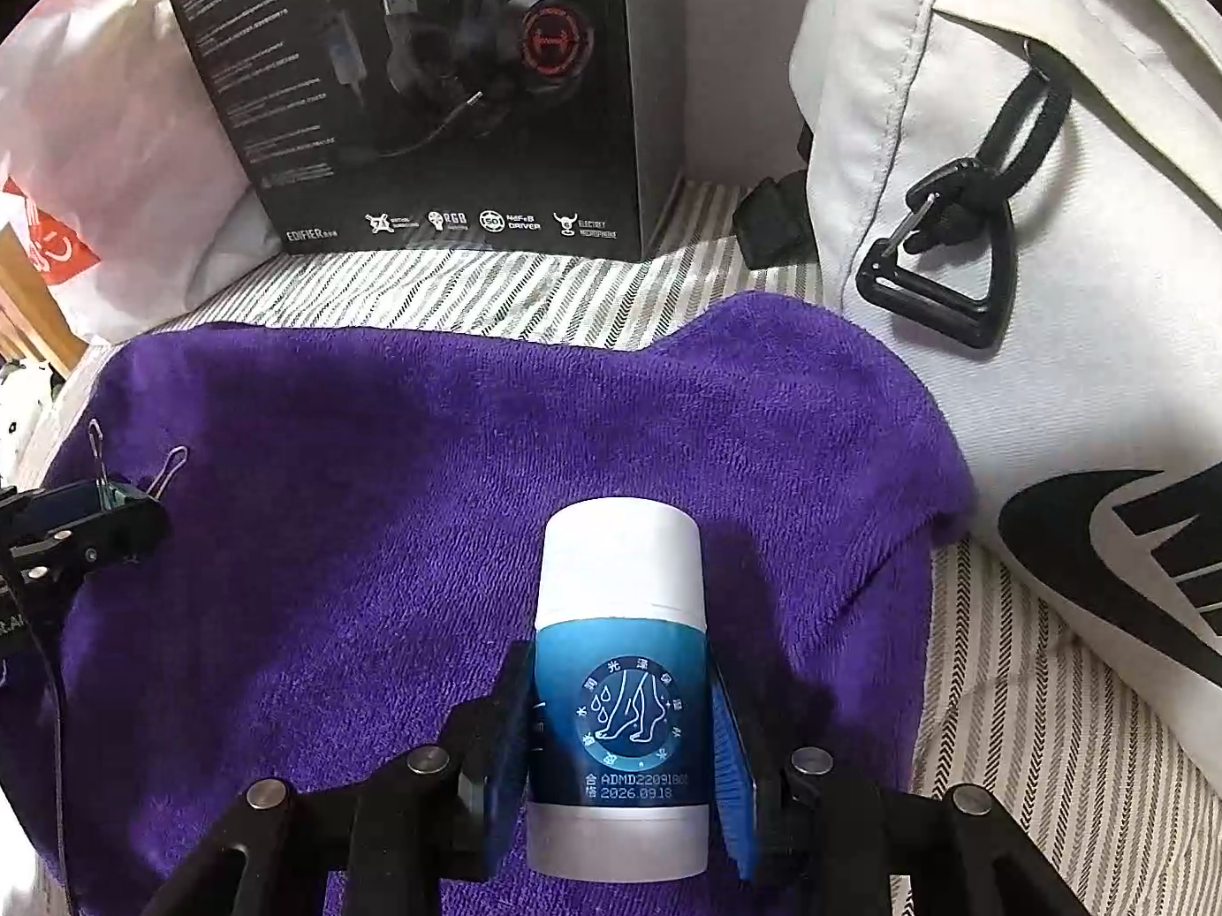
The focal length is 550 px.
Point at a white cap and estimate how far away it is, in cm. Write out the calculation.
Position in the image: (617, 557)
Edge pixels: (542, 564), (701, 564)
Size in pixels = 701 - 542 = 159 px
Actual size ≈ 3.2 cm
Depth = focal length * actual size / size in pixels = 550 * 3.2 / 159 = 11.1 cm
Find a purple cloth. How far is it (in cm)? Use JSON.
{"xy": [342, 581], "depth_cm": 14.3}
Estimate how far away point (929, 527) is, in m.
0.10
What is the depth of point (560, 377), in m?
0.13
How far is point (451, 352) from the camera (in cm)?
14.0
